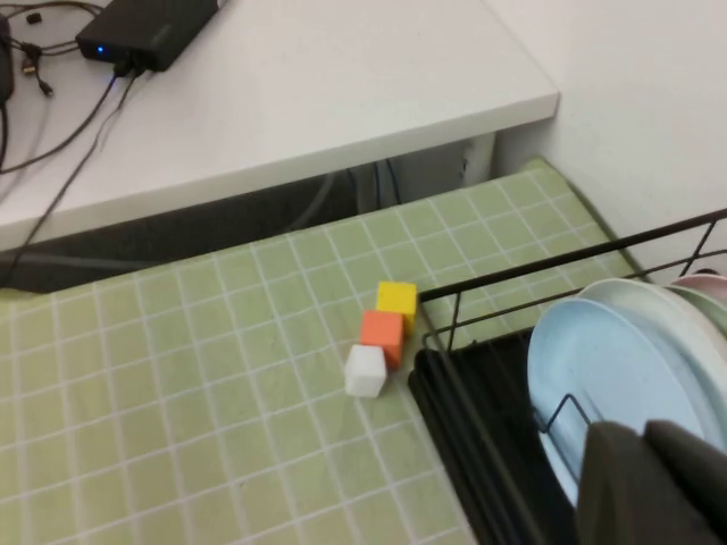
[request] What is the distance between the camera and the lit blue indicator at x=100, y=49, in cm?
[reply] 85.2 cm
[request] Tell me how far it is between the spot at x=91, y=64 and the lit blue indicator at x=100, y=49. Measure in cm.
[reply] 2.8 cm
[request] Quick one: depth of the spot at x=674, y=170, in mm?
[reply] 618 mm
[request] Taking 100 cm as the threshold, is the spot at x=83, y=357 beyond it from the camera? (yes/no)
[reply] no
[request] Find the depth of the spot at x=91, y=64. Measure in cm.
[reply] 87.0 cm
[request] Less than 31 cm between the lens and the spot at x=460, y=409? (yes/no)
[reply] no
